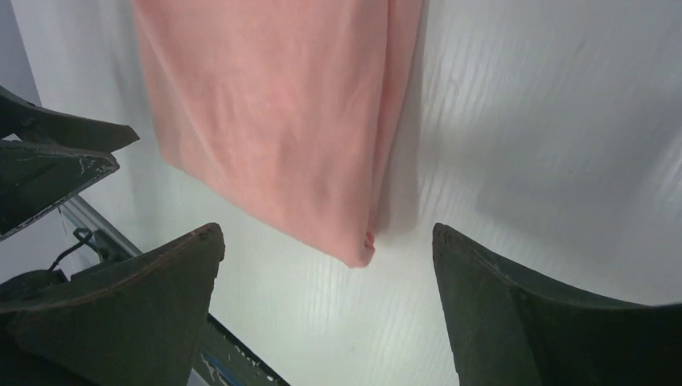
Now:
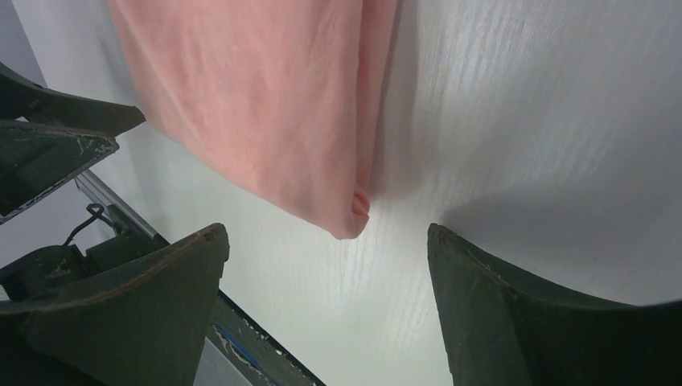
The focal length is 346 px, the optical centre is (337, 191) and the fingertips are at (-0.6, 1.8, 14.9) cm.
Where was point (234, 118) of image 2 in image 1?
[262, 162]
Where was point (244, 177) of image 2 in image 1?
[267, 212]
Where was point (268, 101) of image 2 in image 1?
[297, 152]
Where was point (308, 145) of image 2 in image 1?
[328, 190]
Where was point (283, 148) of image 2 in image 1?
[308, 190]
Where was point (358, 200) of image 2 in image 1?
[366, 236]
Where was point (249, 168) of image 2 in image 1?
[273, 205]
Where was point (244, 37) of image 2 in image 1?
[278, 98]
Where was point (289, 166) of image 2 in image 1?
[313, 205]
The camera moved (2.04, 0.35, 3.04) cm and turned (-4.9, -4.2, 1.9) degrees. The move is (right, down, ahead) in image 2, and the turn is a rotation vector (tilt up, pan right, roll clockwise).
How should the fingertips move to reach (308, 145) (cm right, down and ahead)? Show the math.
In image 1: (328, 190)
Lens distortion: small
Without the rotation = (328, 190) rotated by (4.9, 4.2, -1.9) degrees = (353, 160)
Shift in x = 353 - 308 = 45 px
Pixels from centre = 353 - 337 = 16 px
Depth = (focal length × move right - pixels from centre × move ahead) / shift = (346 × 2.04 - 16 × 3.04) / 45 = (705.84 - 48.64) / 45 = 657.2 / 45 = 14.6 cm
Right of the camera = (x - centre x) × depth / focal length = (308 - 337) × 14.6 / 346 = -1.2 cm
Down from the camera = (y - centre y) × depth / focal length = (145 - 191) × 14.6 / 346 = -1.9 cm
From the fingertips = (right, down, depth) - fingertips = (-1.2, -1.9, 14.6) - (-0.6, 1.8, 14.9) = (-0.6, -3.7, -0.3) cm
If I closed now, would that point be between the fingertips? no
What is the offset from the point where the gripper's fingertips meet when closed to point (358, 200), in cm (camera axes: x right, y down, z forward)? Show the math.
In image 1: (366, 236)
Lens distortion: small
Without the rotation = (366, 236) rotated by (4.9, 4.2, -1.9) degrees = (392, 205)
Shift in x = 392 - 358 = 34 px
Pixels from centre = 392 - 337 = 55 px
Depth = (focal length × move right - pixels from centre × move ahead) / shift = (346 × 2.04 - 55 × 3.04) / 34 = (705.84 - 167.2) / 34 = 538.64 / 34 = 15.8 cm
Right of the camera = (x - centre x) × depth / focal length = (358 - 337) × 15.8 / 346 = 1.0 cm
Down from the camera = (y - centre y) × depth / focal length = (200 - 191) × 15.8 / 346 = 0.4 cm
From the fingertips = (right, down, depth) - fingertips = (1.0, 0.4, 15.8) - (-0.6, 1.8, 14.9) = (1.6, -1.4, 0.9) cm
If I closed now, would that point be between the fingertips? no
